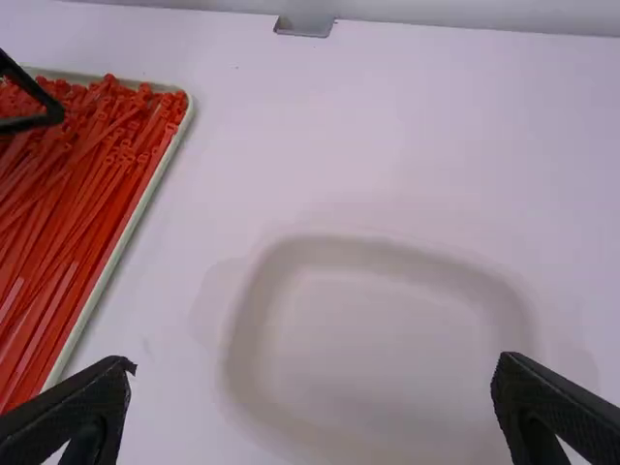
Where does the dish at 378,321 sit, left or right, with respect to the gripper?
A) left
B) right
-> B)
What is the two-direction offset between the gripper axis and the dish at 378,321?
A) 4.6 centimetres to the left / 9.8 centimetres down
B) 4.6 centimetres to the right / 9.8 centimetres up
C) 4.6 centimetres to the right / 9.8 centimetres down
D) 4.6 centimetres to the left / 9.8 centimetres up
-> C)
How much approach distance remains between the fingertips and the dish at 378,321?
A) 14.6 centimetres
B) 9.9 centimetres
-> A)
